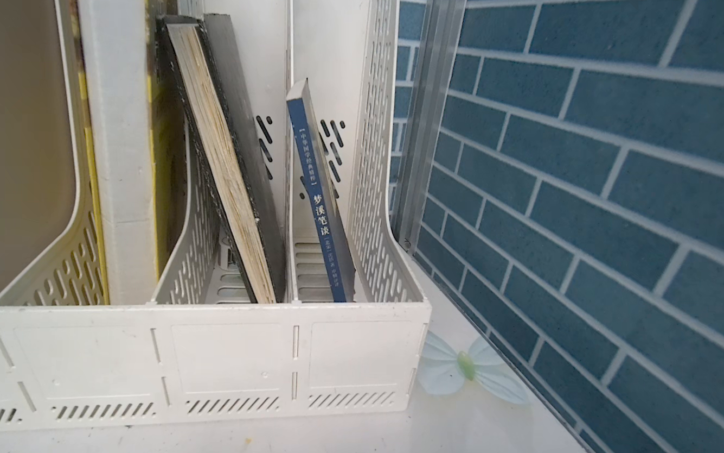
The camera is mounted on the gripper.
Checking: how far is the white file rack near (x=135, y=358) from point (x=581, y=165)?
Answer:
Best guess: 38 centimetres.
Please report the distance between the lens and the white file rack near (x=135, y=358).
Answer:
Close to 19 centimetres.
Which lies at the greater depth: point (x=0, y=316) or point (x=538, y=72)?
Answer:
Point (x=538, y=72) is more distant.
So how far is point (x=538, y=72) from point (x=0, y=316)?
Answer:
Somewhere around 46 centimetres.
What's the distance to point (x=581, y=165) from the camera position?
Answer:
Roughly 35 centimetres from the viewpoint.
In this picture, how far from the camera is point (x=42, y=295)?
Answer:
Maybe 21 centimetres.
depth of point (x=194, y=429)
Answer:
Point (x=194, y=429) sits about 22 centimetres away.
